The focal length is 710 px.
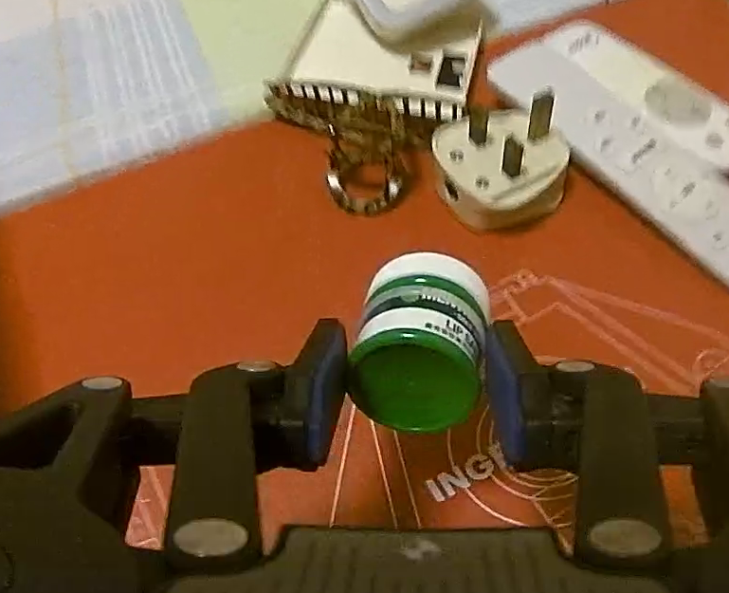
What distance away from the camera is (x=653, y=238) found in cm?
26.2

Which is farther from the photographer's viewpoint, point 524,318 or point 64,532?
point 524,318

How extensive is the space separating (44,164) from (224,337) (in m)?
0.133

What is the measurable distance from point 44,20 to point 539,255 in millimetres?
316

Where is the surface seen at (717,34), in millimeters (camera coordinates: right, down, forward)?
(196, -139, 339)

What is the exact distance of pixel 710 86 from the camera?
1.031 ft

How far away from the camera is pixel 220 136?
1.007 feet

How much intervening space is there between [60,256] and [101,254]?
19 mm

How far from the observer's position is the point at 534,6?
35.5cm

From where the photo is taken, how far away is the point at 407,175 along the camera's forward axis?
11.34 inches

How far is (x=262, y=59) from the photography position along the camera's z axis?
0.338m

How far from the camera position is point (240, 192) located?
28.7 cm

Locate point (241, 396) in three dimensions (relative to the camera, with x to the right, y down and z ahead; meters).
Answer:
(-0.018, 0.015, 0.103)

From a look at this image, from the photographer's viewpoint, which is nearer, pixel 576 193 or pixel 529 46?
pixel 576 193

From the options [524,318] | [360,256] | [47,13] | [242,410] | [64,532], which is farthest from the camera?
[47,13]

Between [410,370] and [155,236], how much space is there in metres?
0.162

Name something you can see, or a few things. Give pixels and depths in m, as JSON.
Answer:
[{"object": "red mat", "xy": [154, 282], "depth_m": 0.262}, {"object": "small green jar", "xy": [421, 356], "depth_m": 0.144}]

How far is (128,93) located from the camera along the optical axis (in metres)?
0.326
